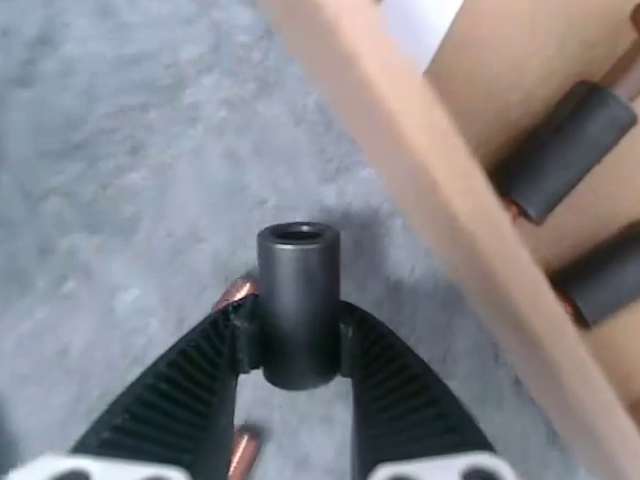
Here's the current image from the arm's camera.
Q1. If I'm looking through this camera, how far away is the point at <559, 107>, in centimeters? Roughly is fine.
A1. I'd estimate 12 cm.

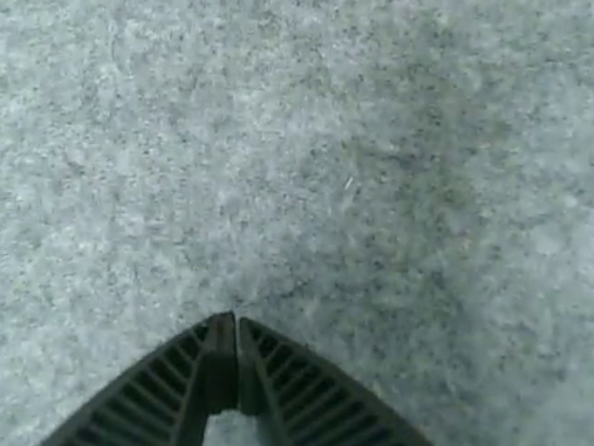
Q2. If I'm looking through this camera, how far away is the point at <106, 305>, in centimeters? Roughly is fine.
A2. I'd estimate 16 cm.

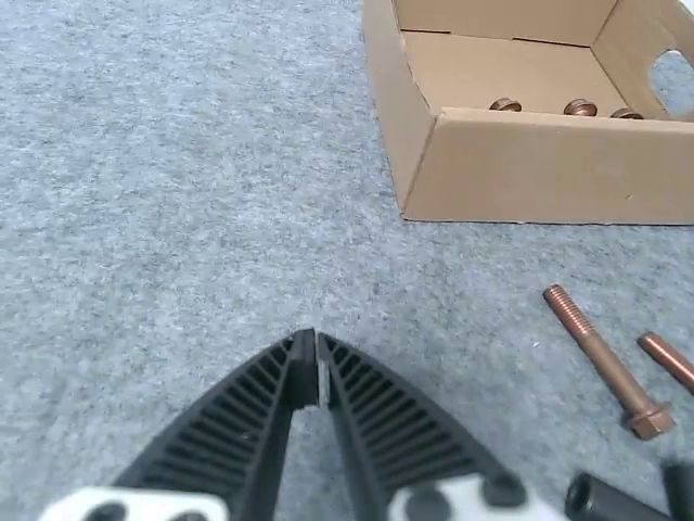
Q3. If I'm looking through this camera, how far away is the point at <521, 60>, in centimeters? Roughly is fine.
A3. I'd estimate 36 cm.

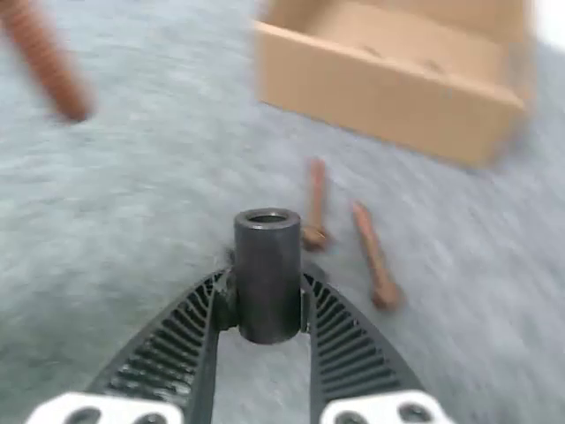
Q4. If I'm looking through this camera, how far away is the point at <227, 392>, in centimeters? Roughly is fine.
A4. I'd estimate 22 cm.

